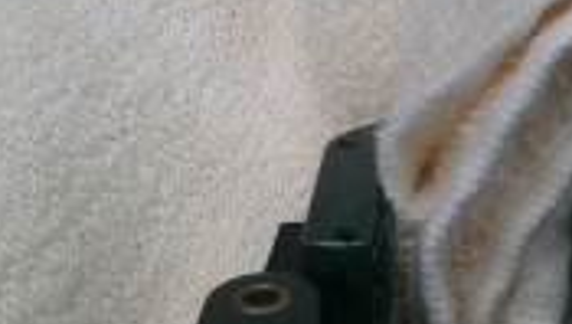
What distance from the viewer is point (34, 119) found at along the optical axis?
0.327 ft

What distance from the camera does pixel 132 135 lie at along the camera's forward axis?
9.9cm

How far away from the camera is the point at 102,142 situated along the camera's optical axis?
0.099 m

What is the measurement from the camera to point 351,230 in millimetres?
74

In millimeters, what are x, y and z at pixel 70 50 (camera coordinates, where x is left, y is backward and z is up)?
(29, -103, 15)

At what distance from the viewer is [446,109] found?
3.04 inches

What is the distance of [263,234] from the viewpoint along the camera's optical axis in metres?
0.097

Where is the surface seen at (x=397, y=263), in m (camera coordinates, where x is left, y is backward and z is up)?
(-0.013, -0.080, -0.011)

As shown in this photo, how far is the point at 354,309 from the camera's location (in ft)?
0.238

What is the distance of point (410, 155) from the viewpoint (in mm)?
78

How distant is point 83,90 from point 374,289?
0.167ft

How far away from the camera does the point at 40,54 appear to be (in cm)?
10.4

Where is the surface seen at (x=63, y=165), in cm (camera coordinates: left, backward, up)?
(2.8, -9.8, 0.0)

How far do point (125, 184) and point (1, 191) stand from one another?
1.5 centimetres
